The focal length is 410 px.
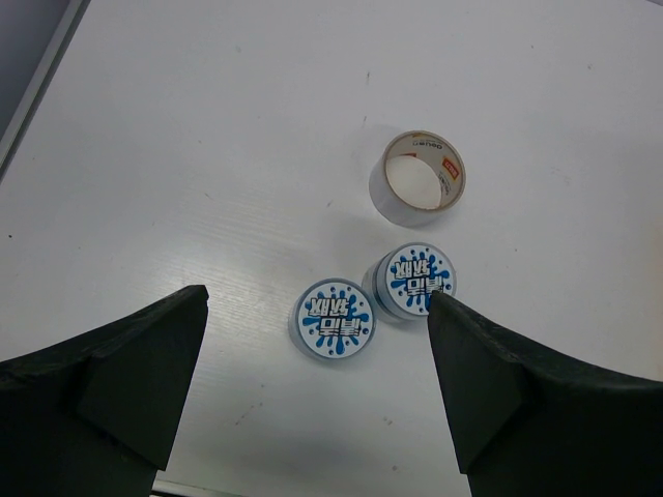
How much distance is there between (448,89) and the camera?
46.4 cm

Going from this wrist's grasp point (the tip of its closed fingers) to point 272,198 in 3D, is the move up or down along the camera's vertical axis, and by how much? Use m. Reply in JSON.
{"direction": "up", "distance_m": 0.069}

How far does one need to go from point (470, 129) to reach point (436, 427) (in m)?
0.317

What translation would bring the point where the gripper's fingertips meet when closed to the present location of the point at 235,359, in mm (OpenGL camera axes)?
(-78, -78, -209)

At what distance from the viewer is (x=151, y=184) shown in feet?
1.246

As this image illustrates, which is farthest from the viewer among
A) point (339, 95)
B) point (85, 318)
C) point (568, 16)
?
point (568, 16)

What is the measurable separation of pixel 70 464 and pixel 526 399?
85 mm

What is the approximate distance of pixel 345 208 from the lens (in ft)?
1.341

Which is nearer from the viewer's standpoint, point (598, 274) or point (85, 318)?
point (85, 318)

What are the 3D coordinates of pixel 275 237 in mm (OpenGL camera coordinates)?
(-54, 14, -390)

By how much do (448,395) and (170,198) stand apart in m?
0.332

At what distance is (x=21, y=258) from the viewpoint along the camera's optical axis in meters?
0.346

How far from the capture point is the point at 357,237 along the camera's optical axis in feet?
1.327

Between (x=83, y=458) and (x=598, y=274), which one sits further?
(x=598, y=274)

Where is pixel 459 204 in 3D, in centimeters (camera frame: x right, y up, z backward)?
(13.6, 5.1, -43.3)

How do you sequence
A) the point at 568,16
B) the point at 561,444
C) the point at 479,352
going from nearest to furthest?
the point at 561,444
the point at 479,352
the point at 568,16

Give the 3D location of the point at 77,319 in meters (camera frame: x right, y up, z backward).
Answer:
(-0.217, -0.057, -0.343)

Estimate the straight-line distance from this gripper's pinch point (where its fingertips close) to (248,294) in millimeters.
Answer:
236

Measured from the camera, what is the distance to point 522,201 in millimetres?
448

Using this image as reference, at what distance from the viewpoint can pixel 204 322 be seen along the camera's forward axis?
149 millimetres

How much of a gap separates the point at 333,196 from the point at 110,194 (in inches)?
8.21

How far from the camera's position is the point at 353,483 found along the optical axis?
1.158ft

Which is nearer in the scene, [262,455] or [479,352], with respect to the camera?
[479,352]

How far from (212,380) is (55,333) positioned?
136mm

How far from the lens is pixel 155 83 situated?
40.3 centimetres

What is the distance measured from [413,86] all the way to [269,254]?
252 millimetres

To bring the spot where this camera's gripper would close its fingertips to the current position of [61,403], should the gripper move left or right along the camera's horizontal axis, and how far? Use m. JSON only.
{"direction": "left", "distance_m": 0.042}
